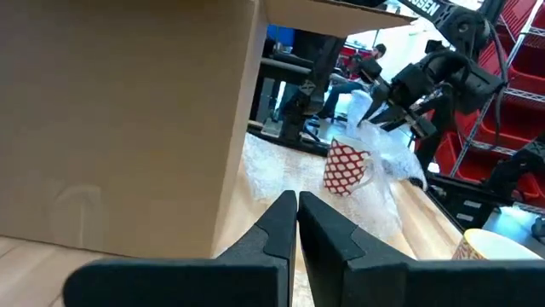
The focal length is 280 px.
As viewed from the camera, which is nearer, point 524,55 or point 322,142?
point 322,142

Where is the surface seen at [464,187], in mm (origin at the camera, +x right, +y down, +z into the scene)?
(519, 85, 748)

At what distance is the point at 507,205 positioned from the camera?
75.3 centimetres

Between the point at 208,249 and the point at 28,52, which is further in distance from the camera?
the point at 208,249

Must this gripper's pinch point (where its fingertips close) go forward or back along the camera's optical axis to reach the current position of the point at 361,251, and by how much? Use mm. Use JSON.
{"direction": "back", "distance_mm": 49}

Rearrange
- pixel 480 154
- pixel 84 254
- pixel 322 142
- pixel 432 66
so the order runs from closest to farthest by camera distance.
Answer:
pixel 84 254 < pixel 432 66 < pixel 322 142 < pixel 480 154

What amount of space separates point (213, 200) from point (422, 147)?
657 mm

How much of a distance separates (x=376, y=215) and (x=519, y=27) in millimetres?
2262

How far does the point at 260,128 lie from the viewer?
0.798 metres

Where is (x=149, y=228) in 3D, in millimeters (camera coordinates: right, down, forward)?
(-117, 67, 256)

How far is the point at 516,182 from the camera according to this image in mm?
744

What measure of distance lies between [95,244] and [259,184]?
278mm

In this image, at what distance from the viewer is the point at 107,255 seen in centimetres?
26.6

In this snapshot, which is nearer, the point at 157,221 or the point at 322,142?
the point at 157,221

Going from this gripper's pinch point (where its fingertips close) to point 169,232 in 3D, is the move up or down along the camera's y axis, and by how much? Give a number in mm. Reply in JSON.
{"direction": "down", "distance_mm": 52}

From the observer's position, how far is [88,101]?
0.214 metres

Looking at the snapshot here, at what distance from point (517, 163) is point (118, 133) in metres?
0.918

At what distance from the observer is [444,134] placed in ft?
2.339

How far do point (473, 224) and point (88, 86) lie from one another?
92.9 cm

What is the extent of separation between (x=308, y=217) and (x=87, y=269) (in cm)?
6.2

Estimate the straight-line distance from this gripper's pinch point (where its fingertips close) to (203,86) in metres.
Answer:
0.142

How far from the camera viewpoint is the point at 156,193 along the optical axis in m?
0.244

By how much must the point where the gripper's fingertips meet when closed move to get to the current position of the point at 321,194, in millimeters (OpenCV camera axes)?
(78, 54, 413)

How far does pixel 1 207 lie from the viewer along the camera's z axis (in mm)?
247

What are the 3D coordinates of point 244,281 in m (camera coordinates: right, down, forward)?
(-0.004, 0.015, 0.034)

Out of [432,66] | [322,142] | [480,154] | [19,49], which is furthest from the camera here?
[480,154]

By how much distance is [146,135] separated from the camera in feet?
0.738
